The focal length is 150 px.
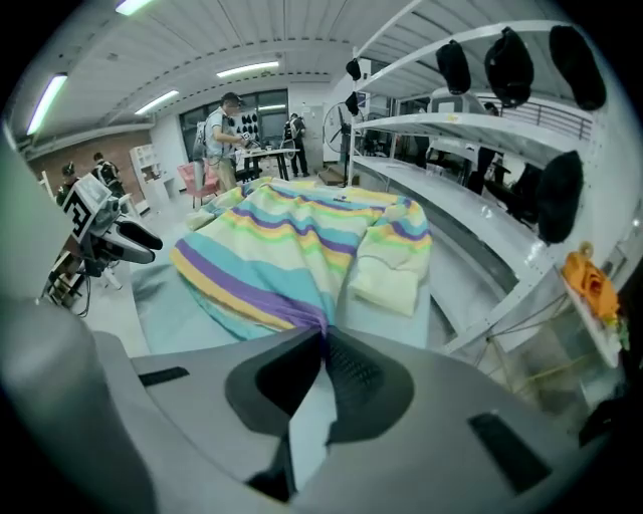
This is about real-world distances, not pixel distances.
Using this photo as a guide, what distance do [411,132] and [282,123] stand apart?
4156 mm

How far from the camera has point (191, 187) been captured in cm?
201.8

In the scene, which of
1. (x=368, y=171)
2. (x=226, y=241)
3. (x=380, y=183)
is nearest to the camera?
(x=226, y=241)

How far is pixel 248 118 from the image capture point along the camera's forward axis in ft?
11.10

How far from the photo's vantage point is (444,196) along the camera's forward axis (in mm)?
641

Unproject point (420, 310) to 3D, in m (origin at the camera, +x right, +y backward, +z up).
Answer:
(0.117, -0.157, -0.069)

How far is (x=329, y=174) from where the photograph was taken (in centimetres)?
330.0

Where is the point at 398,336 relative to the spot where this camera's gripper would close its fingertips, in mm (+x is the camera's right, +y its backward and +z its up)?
(88, -36, -37)

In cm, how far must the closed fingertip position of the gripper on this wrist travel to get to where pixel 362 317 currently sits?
7.3

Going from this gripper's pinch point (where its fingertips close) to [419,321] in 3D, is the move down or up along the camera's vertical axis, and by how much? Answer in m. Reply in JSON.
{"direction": "down", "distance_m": 0.025}

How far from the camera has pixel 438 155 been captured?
6.648 feet

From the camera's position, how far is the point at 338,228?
278mm

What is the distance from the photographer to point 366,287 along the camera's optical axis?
17.5cm

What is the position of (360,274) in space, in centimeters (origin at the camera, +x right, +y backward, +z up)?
(4.9, -19.3, -2.8)

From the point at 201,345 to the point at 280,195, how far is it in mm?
422

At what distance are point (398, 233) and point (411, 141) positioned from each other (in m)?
6.34

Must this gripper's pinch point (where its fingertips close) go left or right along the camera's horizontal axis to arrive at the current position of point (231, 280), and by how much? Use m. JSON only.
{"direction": "left", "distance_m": 0.113}

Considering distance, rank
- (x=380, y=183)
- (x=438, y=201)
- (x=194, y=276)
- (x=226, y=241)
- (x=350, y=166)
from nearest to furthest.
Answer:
1. (x=194, y=276)
2. (x=226, y=241)
3. (x=438, y=201)
4. (x=350, y=166)
5. (x=380, y=183)

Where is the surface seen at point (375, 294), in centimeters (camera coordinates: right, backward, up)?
(6.1, -17.0, -4.8)

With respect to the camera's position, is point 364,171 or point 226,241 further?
point 364,171

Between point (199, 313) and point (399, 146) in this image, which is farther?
point (399, 146)

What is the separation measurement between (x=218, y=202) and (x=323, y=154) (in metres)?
4.51

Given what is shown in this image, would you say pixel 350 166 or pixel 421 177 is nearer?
pixel 421 177

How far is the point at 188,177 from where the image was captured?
1.99 meters

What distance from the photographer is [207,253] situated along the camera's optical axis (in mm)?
216

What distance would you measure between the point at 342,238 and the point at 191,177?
314.6 centimetres

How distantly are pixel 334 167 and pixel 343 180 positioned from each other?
3.581ft
